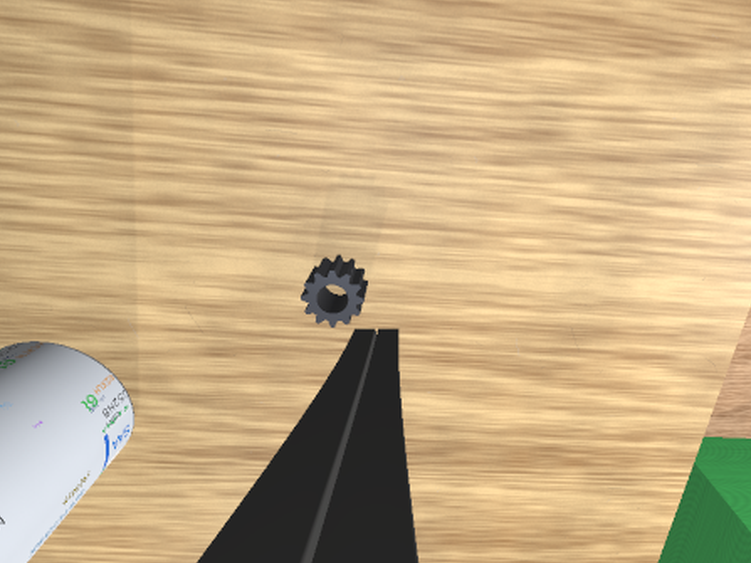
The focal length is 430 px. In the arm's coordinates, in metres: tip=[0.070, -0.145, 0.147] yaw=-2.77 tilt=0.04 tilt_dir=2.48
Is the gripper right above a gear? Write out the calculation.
Gear: pixel (331, 301)
Going straight down, the gripper lands at: (388, 251)
Offset right in the image ≈ -0.025 m
Offset up in the image ≈ -0.021 m
Image right, in the arm's axes = (cos(yaw), sin(yaw)) = (cos(-2.77), sin(-2.77)) = (-0.932, -0.363)
Image up, in the arm's axes = (-sin(yaw), cos(yaw)) = (0.363, -0.932)
Move = offset right × image right + offset up × image up = -0.025 × (-0.932, -0.363) + (-0.021) × (0.363, -0.932) = (0.016, 0.029) m
New position = tip + move = (0.070, -0.145) + (0.016, 0.029) = (0.086, -0.116) m
Distance to move = √(0.016² + 0.029²) = 0.033 m
Lined up (within 0.02 m)? 0.033 ≥ 0.02, so no
